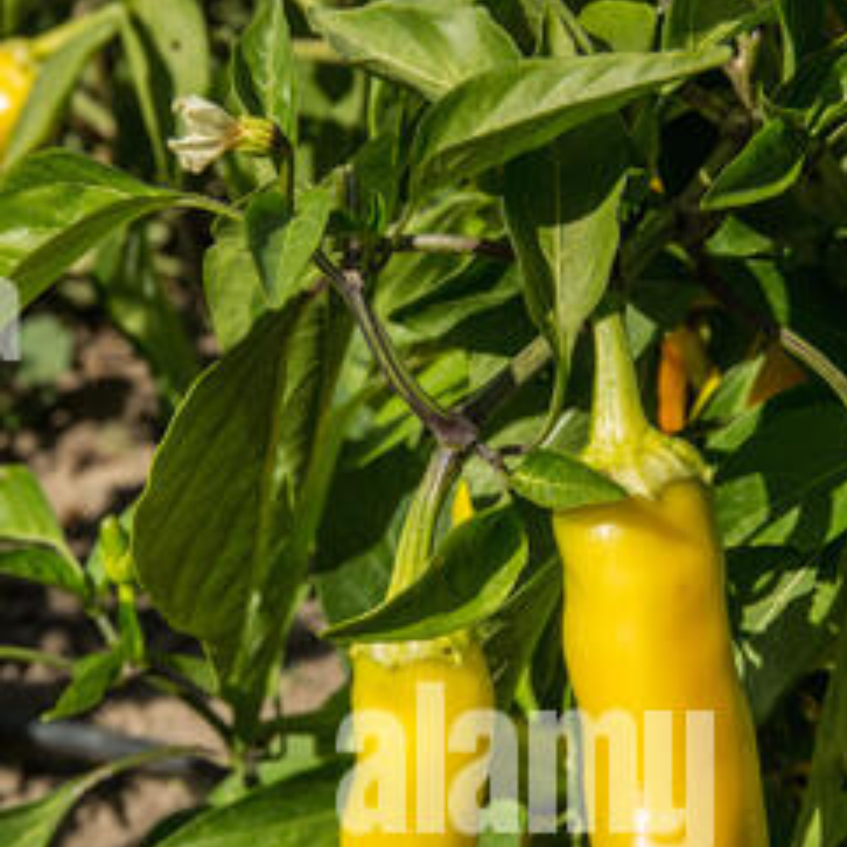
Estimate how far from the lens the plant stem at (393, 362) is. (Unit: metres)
0.476

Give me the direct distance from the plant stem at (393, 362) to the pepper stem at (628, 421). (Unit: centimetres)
4.6

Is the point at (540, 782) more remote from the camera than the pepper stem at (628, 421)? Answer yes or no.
yes

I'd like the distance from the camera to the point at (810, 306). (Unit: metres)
0.560

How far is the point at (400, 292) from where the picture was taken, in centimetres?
56.8

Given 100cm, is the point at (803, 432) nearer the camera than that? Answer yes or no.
yes

